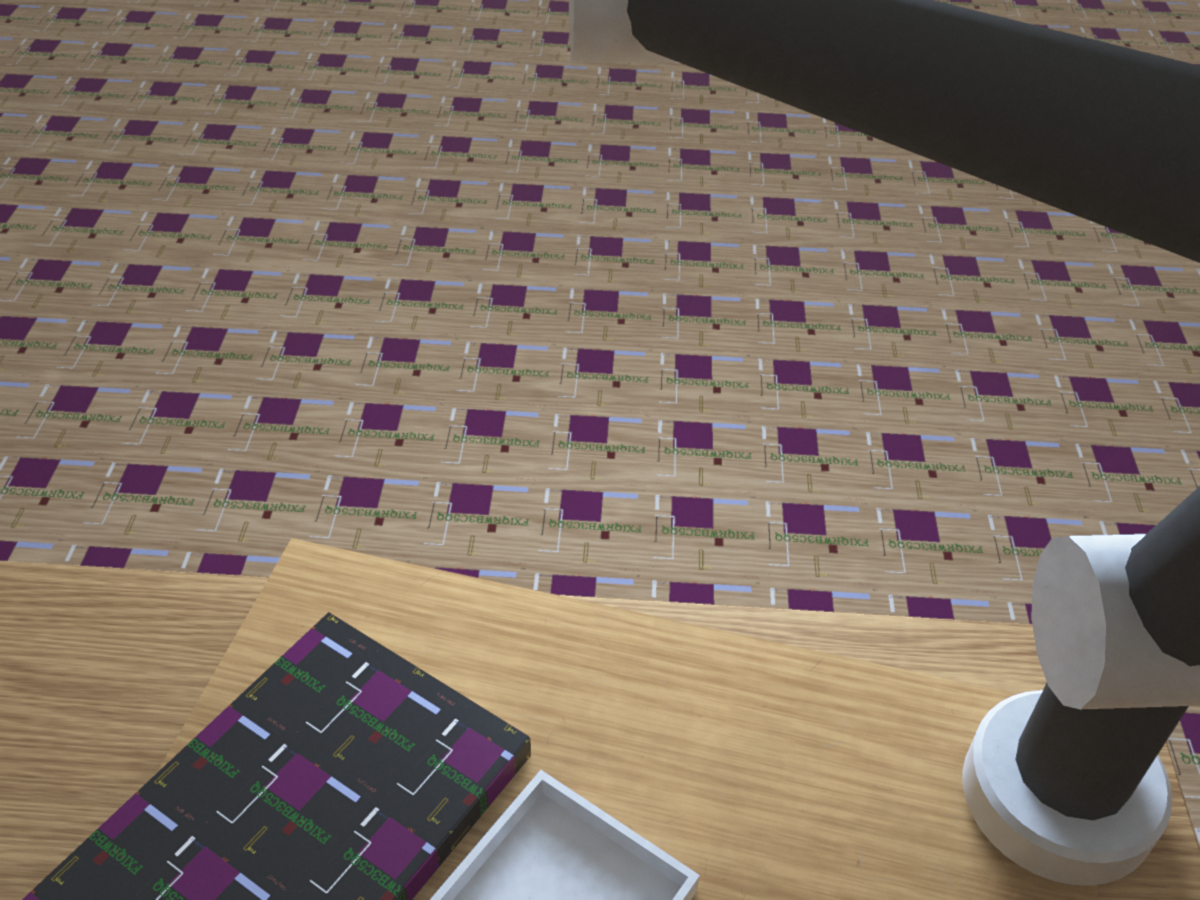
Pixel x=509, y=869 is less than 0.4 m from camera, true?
No.
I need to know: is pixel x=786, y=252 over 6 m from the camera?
No.
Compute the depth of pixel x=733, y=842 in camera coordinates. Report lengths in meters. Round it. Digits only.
0.7
